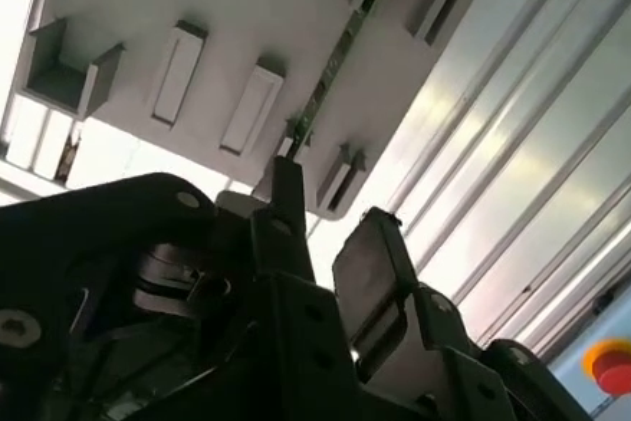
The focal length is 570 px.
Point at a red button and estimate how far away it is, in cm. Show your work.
Location: (617, 369)
Edges: (608, 352), (629, 394)
Span in the image = sqrt((629 - 608)^2 + (394 - 352)^2) = 47 px
Actual span: about 2.9 cm
Depth = focal length * actual span / span in the image = 570 * 2.9 / 47 = 35.2 cm
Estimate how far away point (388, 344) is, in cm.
12.4
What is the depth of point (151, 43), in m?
0.313
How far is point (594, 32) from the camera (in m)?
0.307
